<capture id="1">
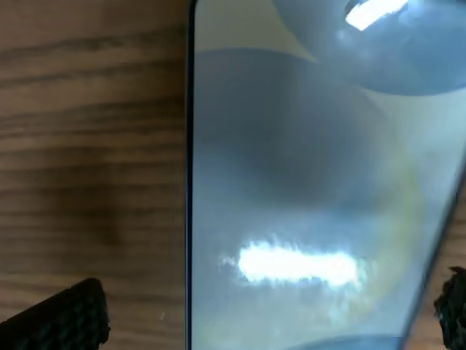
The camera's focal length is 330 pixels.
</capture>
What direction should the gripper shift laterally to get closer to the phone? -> right
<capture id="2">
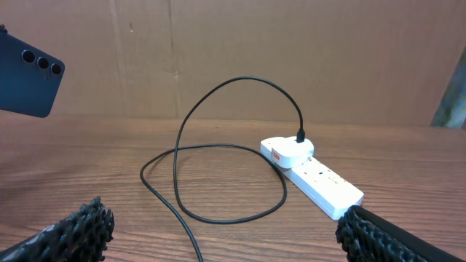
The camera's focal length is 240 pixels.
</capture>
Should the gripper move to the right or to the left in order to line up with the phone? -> left
